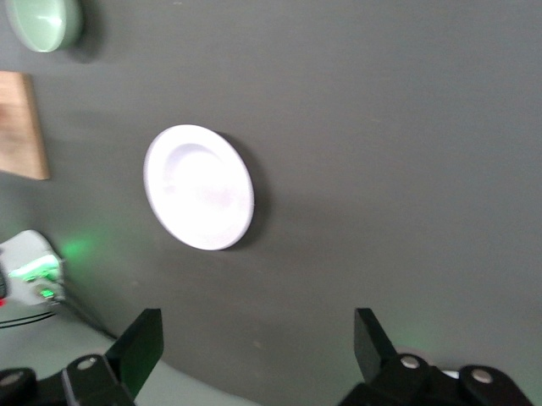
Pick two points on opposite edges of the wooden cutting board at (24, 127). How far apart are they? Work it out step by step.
Real size ≈ 24.3 cm
Edge pixels: (24, 74), (24, 176)
Size in the image = 176 − 74 = 102 px
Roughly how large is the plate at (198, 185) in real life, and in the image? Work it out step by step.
Real size ≈ 21.6 cm
Edge pixels: (199, 126), (199, 248)
Size in the image = 248 − 126 = 122 px
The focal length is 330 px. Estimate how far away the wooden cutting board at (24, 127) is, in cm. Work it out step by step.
Depth = focal length × real size / size in the image = 330 × 24.3 / 102 = 78.6 cm
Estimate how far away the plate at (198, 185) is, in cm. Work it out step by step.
Depth = focal length × real size / size in the image = 330 × 21.6 / 122 = 58.4 cm
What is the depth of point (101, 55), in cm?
59.7
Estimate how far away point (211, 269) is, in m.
0.640
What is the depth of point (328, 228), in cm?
50.9
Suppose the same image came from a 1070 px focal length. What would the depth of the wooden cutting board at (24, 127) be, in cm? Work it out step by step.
Depth = focal length × real size / size in the image = 1070 × 24.3 / 102 = 254.9 cm
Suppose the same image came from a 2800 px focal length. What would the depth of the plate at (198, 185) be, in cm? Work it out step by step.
Depth = focal length × real size / size in the image = 2800 × 21.6 / 122 = 495.7 cm
